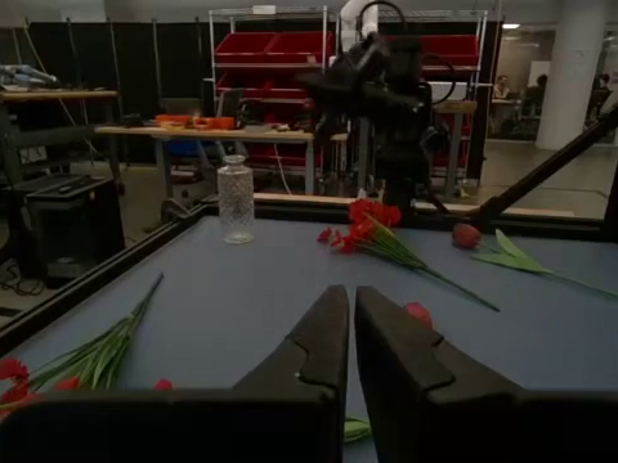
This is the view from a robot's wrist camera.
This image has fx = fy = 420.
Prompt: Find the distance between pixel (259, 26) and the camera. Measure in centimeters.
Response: Approximately 358.3 centimeters.

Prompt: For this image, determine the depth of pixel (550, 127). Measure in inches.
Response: Approximately 195.1 inches.

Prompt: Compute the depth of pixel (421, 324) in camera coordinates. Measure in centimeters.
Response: Approximately 8.1 centimeters.

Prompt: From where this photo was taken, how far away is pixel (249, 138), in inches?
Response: Approximately 120.2 inches.

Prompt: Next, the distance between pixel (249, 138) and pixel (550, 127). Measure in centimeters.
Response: Approximately 390.4 centimeters.

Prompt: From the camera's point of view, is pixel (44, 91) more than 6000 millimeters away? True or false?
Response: False.

